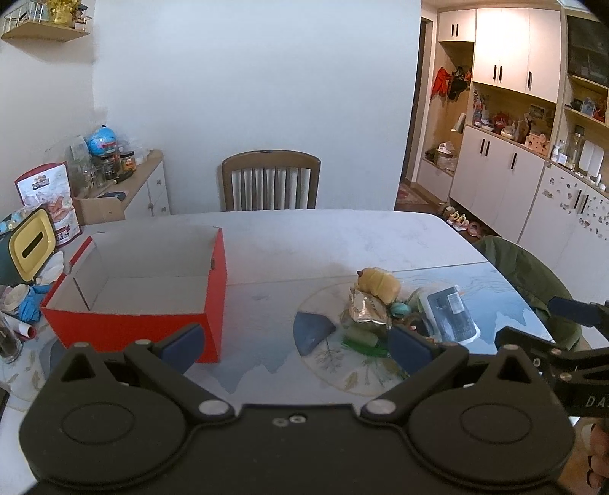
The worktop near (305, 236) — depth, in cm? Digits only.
68.1
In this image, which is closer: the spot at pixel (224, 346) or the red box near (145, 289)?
spot at pixel (224, 346)
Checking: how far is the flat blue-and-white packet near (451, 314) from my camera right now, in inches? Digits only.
15.4
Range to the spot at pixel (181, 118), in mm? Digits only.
1112
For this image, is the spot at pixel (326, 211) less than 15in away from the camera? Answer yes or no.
No
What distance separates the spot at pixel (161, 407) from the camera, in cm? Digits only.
5.6
